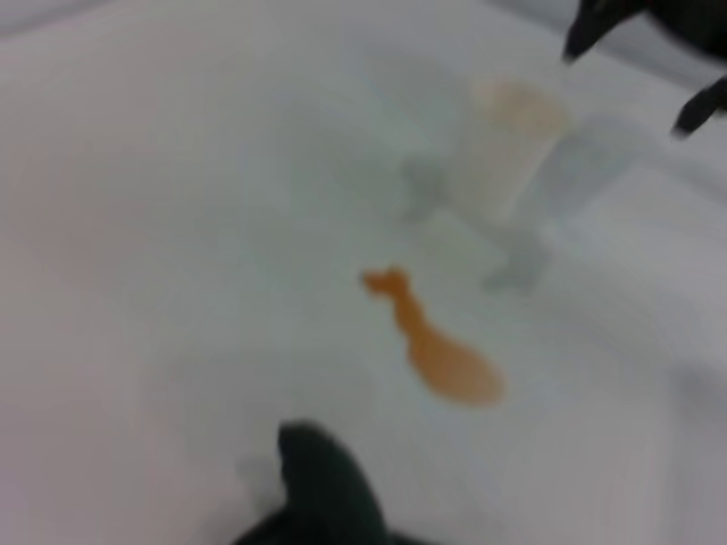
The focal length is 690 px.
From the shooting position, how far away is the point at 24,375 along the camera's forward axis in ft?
0.978

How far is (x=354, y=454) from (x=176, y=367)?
0.092 meters

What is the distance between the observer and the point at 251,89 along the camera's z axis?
53.8 cm

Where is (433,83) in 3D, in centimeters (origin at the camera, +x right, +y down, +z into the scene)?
(7.1, -17.7, 64.0)

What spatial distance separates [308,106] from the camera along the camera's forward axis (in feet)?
1.781

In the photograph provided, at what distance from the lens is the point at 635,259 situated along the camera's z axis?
0.511 metres

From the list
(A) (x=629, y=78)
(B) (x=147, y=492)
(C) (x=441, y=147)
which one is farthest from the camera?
(A) (x=629, y=78)

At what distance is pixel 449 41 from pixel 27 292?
536 mm

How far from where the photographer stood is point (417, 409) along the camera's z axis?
34.6 centimetres

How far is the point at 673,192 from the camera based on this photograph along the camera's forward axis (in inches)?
24.05

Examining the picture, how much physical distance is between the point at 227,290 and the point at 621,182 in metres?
0.384

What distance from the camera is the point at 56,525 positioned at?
10.08 inches

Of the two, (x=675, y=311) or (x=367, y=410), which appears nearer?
(x=367, y=410)

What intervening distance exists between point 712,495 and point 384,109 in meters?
0.367

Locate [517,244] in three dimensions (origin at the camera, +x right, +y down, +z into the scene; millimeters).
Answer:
(112, -22, 481)

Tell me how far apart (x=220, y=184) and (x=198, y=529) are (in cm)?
22.9

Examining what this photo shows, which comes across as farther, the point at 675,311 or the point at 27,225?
the point at 675,311

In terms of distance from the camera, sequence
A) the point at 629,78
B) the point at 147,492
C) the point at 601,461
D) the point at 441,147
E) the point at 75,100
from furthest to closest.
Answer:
1. the point at 629,78
2. the point at 441,147
3. the point at 75,100
4. the point at 601,461
5. the point at 147,492

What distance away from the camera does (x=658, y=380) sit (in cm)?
41.6

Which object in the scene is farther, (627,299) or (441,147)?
(441,147)

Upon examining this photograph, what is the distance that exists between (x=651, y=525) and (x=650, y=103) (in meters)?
0.551

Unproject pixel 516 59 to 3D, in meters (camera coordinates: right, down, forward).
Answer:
(0.171, -0.231, 0.745)

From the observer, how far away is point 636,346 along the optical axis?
1.422ft
